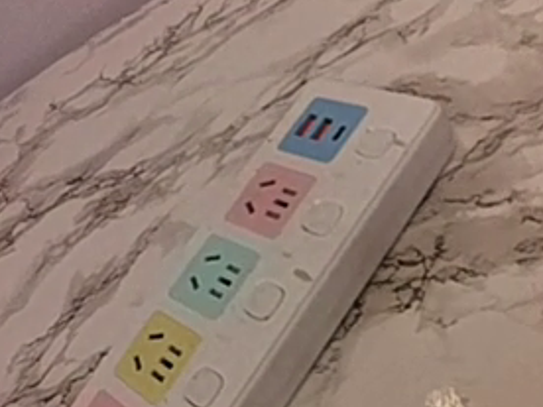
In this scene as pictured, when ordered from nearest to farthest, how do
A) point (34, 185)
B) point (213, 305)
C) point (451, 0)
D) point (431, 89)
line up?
point (213, 305), point (431, 89), point (451, 0), point (34, 185)

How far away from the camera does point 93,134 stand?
0.474 m

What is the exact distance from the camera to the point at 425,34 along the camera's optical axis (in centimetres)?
36.8

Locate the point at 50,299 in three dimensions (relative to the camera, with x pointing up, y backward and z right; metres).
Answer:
(-0.054, -0.385, -0.131)

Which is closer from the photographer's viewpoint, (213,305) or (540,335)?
(540,335)

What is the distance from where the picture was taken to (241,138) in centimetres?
38.7

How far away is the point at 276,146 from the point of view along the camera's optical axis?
0.317 meters

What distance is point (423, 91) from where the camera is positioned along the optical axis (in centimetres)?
34.1

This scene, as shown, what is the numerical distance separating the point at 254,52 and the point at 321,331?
0.751 ft

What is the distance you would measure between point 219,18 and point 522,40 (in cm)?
23.5

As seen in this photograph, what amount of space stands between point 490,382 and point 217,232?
0.443ft

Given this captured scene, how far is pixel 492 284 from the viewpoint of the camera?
10.06 inches

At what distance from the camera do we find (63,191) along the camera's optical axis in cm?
44.8

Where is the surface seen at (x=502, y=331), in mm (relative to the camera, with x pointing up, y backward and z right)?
(-47, -241, 86)

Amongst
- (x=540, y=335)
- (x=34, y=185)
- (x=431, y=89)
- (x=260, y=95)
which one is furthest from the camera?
(x=34, y=185)

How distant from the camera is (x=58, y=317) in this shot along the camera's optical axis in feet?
1.221

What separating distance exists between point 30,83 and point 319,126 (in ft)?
1.252

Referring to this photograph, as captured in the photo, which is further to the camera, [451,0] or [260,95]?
[260,95]

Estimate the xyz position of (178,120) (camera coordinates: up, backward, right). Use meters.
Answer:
(0.053, -0.429, -0.059)

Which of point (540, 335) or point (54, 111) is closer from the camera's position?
point (540, 335)

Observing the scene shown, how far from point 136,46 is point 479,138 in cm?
31.4

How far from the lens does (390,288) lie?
0.277m
